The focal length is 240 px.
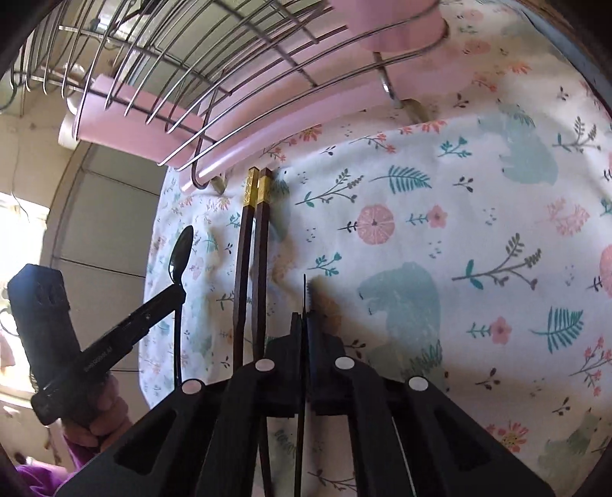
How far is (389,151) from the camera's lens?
117 mm

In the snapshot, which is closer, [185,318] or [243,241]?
[243,241]

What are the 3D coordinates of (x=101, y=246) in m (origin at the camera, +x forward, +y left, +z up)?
(0.621, 0.738, 0.050)

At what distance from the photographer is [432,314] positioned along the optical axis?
8.9 centimetres

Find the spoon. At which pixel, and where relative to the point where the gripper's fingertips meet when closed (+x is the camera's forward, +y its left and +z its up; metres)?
[182, 254], offset (0.053, 0.106, 0.041)

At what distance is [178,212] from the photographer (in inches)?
10.27

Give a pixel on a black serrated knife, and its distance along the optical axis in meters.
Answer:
[304,297], 0.130 meters

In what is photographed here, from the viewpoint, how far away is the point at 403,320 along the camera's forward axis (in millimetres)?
96

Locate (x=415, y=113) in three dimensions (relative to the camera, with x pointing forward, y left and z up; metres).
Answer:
(0.109, -0.066, 0.087)

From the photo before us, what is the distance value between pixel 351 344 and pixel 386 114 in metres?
0.135

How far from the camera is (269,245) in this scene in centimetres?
15.3

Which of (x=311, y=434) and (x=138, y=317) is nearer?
(x=311, y=434)

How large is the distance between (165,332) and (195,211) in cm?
14.3

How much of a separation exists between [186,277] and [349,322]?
17.7 centimetres

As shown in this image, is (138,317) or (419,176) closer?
(419,176)

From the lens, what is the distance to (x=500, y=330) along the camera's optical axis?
0.224 ft

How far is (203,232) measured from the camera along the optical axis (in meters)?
0.213

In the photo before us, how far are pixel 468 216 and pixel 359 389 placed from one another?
0.284 ft

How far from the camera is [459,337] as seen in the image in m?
0.079
